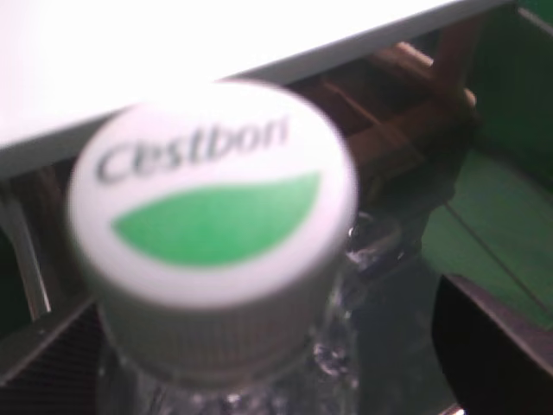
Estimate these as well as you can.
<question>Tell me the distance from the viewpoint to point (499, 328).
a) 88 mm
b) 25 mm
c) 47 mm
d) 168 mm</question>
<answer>a</answer>
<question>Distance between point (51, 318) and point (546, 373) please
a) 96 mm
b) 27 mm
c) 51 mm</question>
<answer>a</answer>
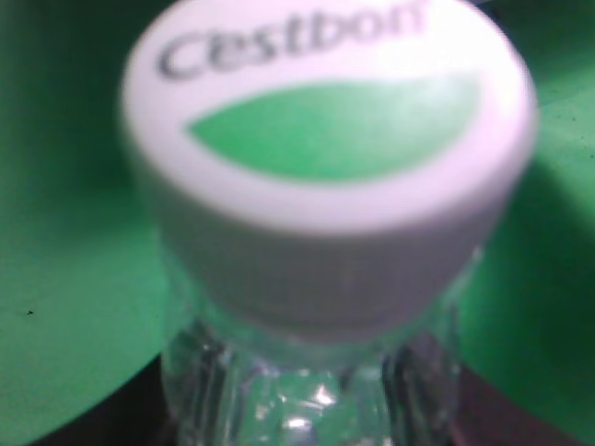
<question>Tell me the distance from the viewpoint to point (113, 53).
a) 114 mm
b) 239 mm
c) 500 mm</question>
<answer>c</answer>
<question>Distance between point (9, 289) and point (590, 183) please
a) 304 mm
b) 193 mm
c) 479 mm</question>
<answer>c</answer>
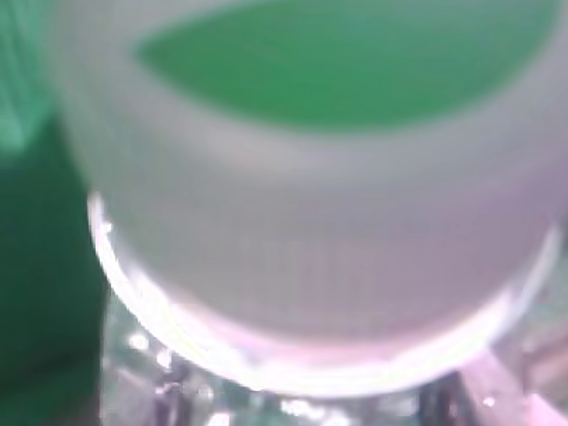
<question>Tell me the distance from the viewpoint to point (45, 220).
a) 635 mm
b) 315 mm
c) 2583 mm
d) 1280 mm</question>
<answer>a</answer>
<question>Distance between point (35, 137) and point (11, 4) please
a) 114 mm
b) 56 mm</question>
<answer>a</answer>
